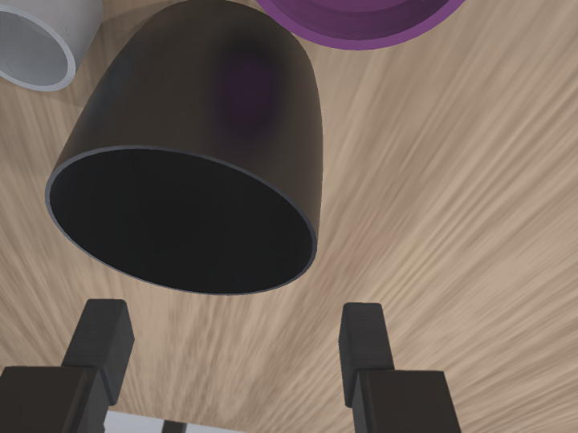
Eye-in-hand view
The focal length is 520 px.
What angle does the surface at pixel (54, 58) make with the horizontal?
90°
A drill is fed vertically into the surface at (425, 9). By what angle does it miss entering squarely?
88°
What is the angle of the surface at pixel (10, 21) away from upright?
0°
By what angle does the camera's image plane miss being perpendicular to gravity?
56°
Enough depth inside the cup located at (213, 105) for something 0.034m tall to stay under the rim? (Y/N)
Y
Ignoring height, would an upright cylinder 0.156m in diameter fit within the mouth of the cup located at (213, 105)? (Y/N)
N
